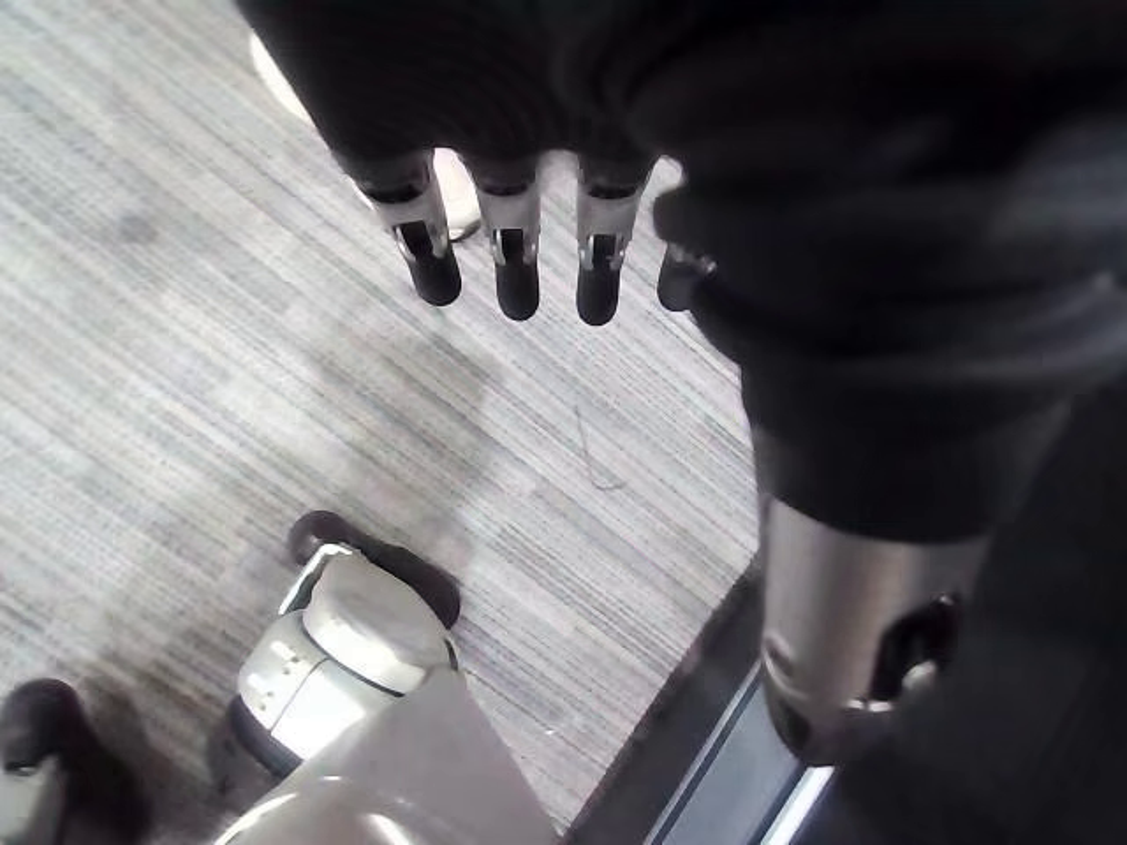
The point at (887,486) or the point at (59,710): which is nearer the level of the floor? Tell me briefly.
It's the point at (59,710).
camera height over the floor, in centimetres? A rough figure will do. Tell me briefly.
The camera is at 56 cm.
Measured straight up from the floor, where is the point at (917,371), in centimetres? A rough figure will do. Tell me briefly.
It's 51 cm up.
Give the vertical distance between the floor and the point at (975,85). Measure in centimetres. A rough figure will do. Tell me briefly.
Its height is 52 cm.
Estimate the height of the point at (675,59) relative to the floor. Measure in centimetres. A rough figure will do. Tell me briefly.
Its height is 51 cm.
